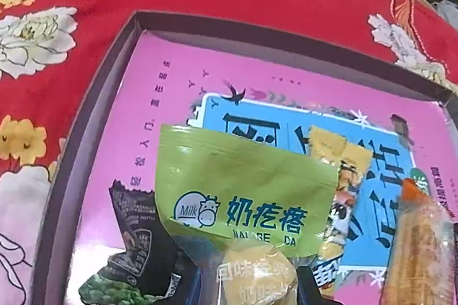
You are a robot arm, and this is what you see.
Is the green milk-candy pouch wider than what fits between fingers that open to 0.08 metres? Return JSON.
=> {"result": false}
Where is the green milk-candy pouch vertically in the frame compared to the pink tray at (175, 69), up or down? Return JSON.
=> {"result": "down"}
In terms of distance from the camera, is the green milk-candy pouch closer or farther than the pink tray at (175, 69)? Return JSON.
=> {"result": "closer"}
